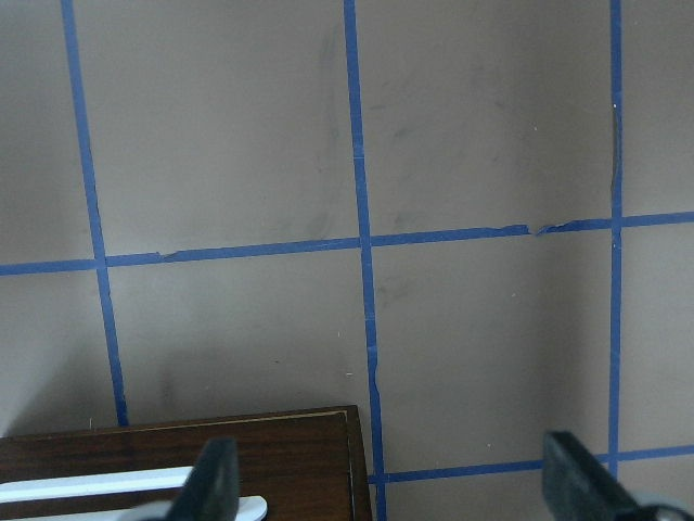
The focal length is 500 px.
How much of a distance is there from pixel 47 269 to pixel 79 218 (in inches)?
2.27

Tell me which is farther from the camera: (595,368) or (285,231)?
(595,368)

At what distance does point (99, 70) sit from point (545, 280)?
451 mm

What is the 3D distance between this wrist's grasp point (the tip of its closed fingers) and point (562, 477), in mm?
52

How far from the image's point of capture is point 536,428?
19.79 inches

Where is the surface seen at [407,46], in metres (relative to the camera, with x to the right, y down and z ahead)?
(0.048, -0.188, 0.446)

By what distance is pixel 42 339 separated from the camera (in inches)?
18.53

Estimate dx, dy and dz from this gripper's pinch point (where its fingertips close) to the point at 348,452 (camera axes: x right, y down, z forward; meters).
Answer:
(-0.015, 0.097, 0.246)

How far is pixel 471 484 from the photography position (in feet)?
1.669

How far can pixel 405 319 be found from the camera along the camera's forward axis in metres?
0.482

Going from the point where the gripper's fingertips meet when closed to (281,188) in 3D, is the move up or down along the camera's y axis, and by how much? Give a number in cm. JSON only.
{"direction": "up", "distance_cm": 12.3}

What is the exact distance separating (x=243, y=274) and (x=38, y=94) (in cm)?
23.8

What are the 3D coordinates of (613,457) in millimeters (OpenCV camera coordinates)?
(266, 205, 511)

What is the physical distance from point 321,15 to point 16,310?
0.389 meters

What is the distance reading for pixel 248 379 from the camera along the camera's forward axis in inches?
19.06

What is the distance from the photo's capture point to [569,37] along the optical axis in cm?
45.0

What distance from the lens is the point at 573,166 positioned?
467mm

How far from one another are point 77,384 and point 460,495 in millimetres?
393

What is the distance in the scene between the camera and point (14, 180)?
44.9 cm

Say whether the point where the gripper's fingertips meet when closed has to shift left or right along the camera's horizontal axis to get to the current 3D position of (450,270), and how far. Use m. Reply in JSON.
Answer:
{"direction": "right", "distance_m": 0.082}

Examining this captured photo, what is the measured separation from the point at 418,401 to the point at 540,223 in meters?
0.208

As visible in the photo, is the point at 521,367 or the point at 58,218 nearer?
the point at 58,218

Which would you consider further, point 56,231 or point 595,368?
point 595,368

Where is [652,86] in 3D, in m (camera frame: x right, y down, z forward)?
(0.275, -0.157, 0.459)

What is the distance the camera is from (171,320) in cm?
47.3
